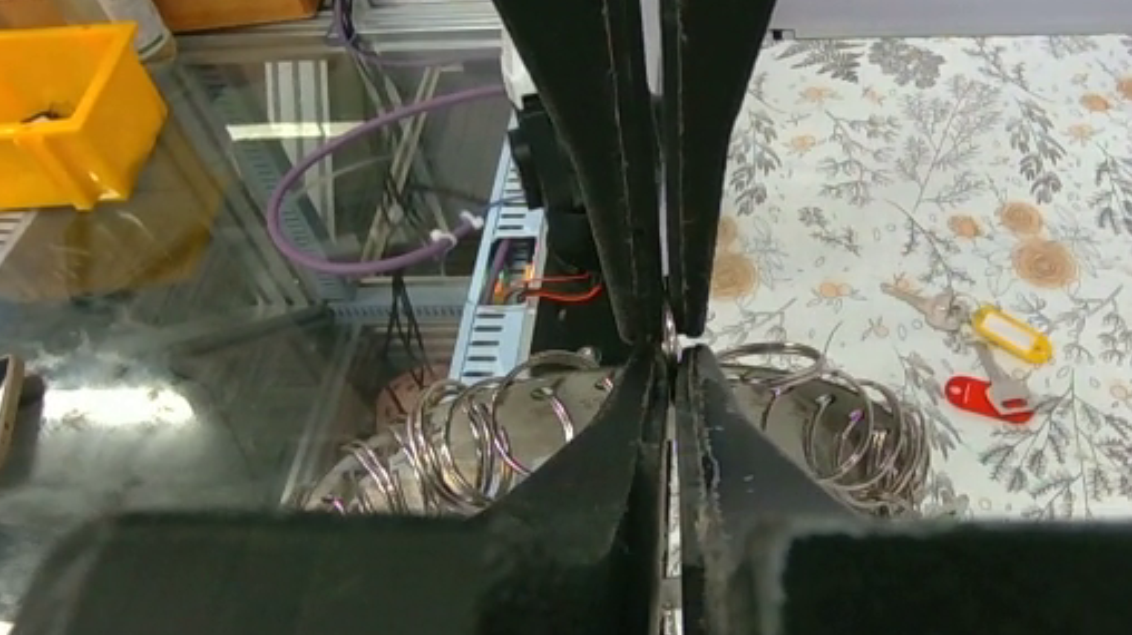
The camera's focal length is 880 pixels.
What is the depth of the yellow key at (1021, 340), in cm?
49.4
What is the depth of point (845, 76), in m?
0.684
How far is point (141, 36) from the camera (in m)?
0.693
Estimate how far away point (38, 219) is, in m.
0.623
